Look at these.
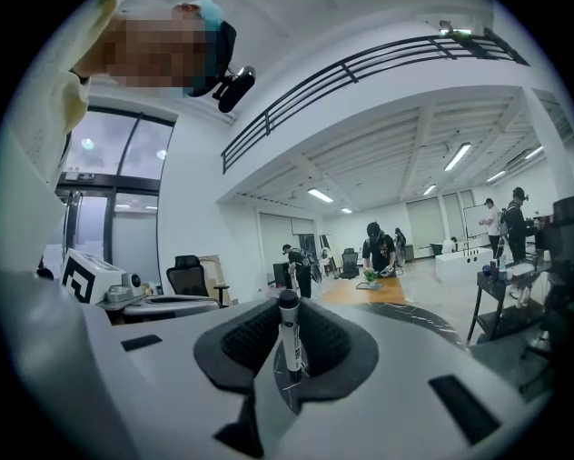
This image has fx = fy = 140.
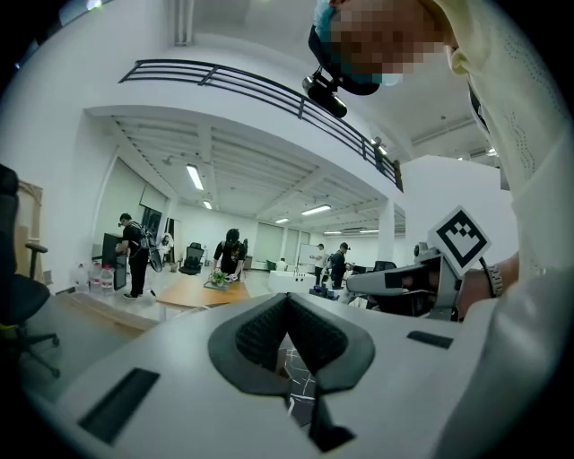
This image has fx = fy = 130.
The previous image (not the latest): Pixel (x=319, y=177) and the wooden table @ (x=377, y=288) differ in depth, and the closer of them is the wooden table @ (x=377, y=288).
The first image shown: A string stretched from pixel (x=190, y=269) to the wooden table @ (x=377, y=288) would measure 2.60 metres.
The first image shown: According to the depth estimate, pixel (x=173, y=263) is 2.25 metres from the camera.
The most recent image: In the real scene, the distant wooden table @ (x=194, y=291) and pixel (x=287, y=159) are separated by 2.53 metres, point to point.
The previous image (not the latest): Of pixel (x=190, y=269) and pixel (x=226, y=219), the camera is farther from pixel (x=226, y=219).
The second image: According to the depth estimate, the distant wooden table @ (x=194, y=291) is 1.40 metres from the camera.
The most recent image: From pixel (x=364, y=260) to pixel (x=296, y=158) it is 5.62 metres.
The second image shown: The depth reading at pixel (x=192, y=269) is 3.33 metres.
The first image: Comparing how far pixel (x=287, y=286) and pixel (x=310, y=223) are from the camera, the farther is pixel (x=310, y=223).
